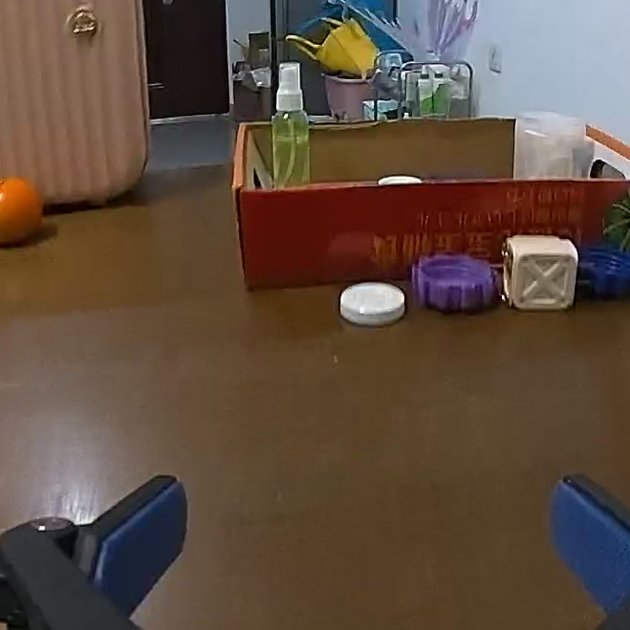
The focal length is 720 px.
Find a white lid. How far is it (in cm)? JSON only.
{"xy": [372, 304], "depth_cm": 44.2}
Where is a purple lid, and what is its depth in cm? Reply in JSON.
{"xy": [453, 285], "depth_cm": 44.0}
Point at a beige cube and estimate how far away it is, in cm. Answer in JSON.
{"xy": [539, 271], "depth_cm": 44.3}
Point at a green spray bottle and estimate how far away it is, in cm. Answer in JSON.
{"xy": [291, 132], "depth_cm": 60.7}
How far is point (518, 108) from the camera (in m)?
1.926
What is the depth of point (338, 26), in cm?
275.6
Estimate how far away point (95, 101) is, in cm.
59.9
